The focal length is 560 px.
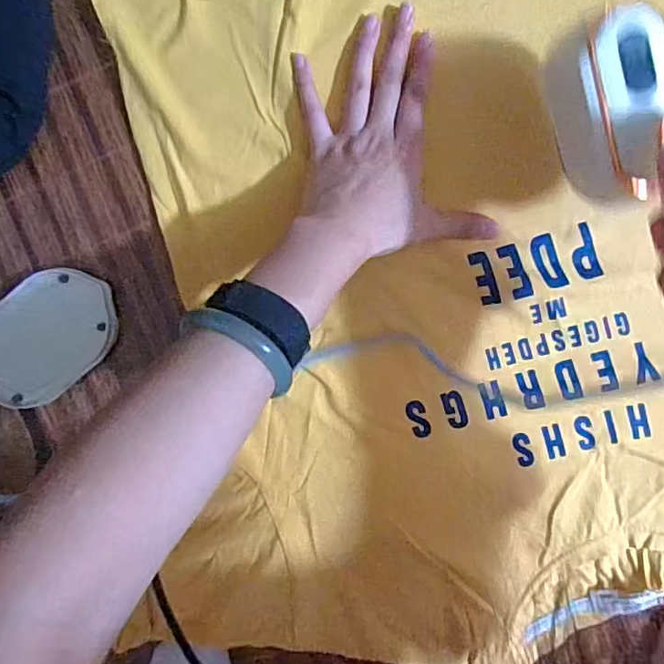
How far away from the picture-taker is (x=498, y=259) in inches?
16.20

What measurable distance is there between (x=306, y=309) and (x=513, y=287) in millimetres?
176

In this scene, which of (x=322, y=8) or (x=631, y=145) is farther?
(x=322, y=8)

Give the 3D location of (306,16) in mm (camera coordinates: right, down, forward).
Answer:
(-19, -233, 403)

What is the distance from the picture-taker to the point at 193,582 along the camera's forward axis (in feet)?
1.59

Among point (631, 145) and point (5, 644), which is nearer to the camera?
point (5, 644)

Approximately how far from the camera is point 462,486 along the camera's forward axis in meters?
0.44

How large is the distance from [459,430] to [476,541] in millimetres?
91

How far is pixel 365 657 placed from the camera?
482mm

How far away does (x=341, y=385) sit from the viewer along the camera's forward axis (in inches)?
17.58

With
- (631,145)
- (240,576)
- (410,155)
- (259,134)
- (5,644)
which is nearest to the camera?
(5,644)

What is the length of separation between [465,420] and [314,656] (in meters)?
0.24

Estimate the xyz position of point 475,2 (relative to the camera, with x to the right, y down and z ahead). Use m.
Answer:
(0.104, -0.238, 0.385)

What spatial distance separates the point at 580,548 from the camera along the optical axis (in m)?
0.44

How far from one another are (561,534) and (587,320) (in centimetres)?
16.9

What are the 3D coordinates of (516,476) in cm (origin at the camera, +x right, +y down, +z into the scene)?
(14.5, 11.3, 43.7)

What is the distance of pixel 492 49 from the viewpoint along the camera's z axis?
0.39 metres

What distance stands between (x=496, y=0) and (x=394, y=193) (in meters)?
0.16

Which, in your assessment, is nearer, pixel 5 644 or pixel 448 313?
pixel 5 644

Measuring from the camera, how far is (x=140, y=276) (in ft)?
1.50

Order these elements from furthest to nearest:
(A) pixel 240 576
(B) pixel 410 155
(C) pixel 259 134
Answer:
1. (A) pixel 240 576
2. (C) pixel 259 134
3. (B) pixel 410 155

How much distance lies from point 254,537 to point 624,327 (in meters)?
0.34

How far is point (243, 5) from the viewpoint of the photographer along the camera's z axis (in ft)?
1.34
